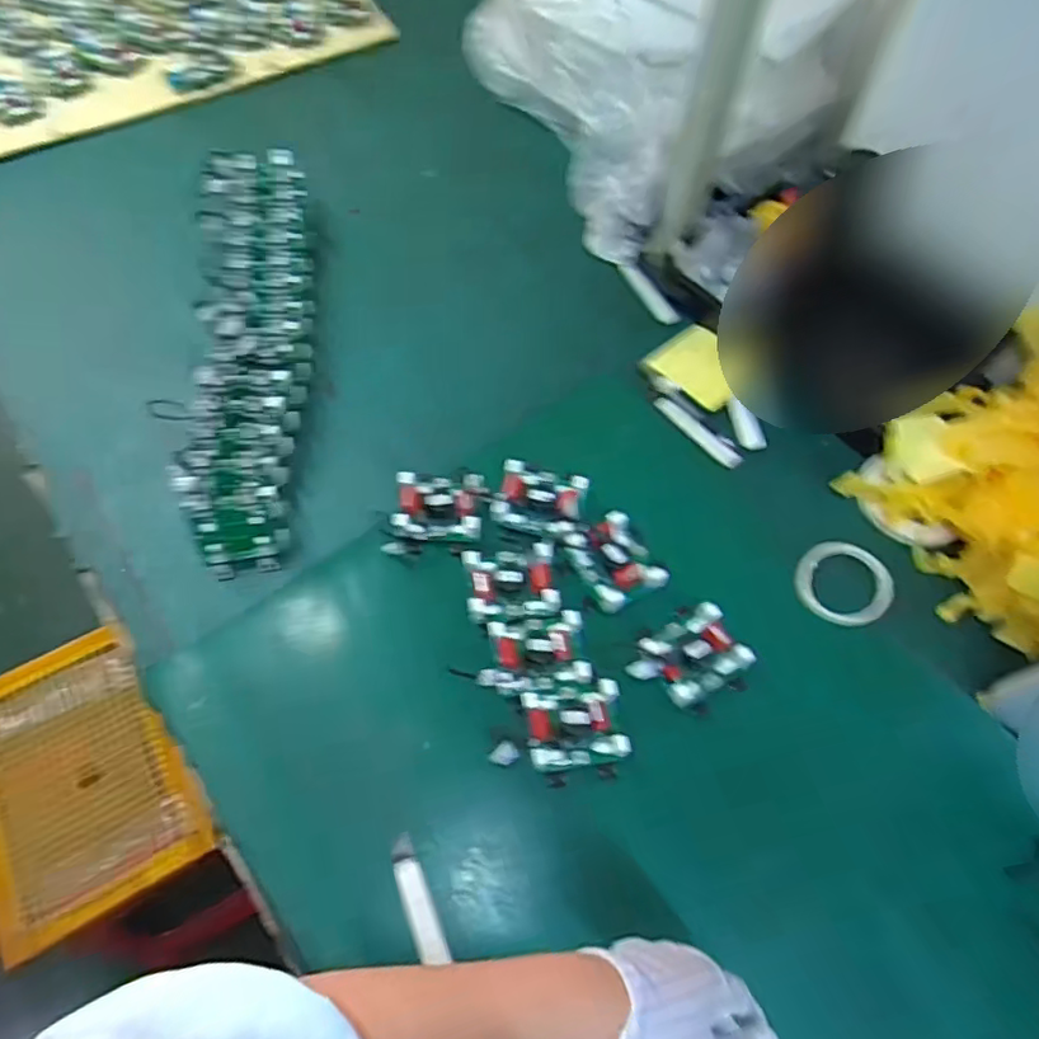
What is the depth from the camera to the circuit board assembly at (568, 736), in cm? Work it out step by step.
Edges: (526, 752), (628, 736)
Physical span across the view ~ 9.7 cm
Apparent span = sqrt((628 - 526)**2 + (752 - 736)**2) = 103 px
Focal length ~ 730 px
Depth = focal length * physical span / apparent span = 730 * 9.7 / 103 = 68.7 cm
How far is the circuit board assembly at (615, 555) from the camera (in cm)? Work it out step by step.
Edges: (569, 530), (622, 609)
Physical span across the view ~ 10.1 cm
Apparent span = sqrt((622 - 569)**2 + (609 - 530)**2) = 95 px
Depth = focal length * physical span / apparent span = 730 * 10.1 / 95 = 77.6 cm
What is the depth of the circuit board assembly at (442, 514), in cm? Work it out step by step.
Edges: (387, 517), (483, 517)
Physical span across the view ~ 10.5 cm
Apparent span = 483 - 387 = 96 px
Depth = focal length * physical span / apparent span = 730 * 10.5 / 96 = 79.8 cm
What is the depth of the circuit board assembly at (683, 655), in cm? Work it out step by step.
Edges: (627, 675), (723, 613)
Physical span across the view ~ 11.3 cm
Apparent span = sqrt((723 - 627)**2 + (675 - 613)**2) = 114 px
Depth = focal length * physical span / apparent span = 730 * 11.3 / 114 = 72.4 cm
